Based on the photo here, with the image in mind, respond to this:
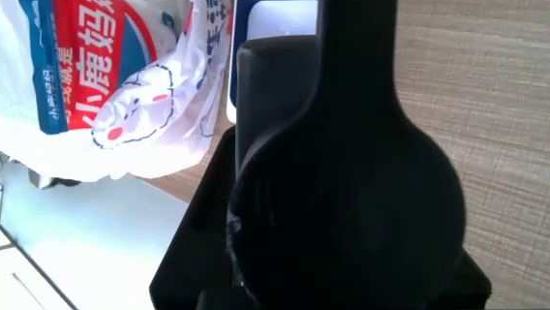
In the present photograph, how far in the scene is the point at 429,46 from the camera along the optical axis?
0.734 feet

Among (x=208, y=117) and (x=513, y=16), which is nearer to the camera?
(x=513, y=16)

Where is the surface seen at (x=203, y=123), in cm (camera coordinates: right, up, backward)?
(-6.9, 3.1, -30.8)

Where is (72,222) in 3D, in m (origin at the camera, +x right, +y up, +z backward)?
(-1.228, -0.408, -1.894)

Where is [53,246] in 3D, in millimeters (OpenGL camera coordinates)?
(-1436, -595, -2025)

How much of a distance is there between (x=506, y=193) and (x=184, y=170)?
0.942 feet

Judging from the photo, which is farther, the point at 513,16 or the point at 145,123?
the point at 145,123

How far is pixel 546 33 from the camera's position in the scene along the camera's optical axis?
0.623 feet

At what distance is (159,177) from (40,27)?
20.5 cm

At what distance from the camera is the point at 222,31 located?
26.0 centimetres

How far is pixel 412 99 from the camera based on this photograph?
0.755ft

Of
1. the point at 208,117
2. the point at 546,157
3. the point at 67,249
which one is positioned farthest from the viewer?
the point at 67,249

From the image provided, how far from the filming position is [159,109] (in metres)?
0.26

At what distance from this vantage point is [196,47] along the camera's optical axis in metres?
0.24

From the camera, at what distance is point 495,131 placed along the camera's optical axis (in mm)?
204

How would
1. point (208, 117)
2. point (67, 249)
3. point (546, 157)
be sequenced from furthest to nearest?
point (67, 249) → point (208, 117) → point (546, 157)

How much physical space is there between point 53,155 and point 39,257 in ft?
7.86

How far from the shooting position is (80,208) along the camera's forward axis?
1.84 m

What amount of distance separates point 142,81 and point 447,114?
222 millimetres

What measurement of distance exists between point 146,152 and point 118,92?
6.8 centimetres

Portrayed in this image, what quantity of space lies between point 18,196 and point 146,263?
5.110 feet

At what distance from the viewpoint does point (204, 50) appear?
246mm

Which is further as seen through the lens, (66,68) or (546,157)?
(66,68)
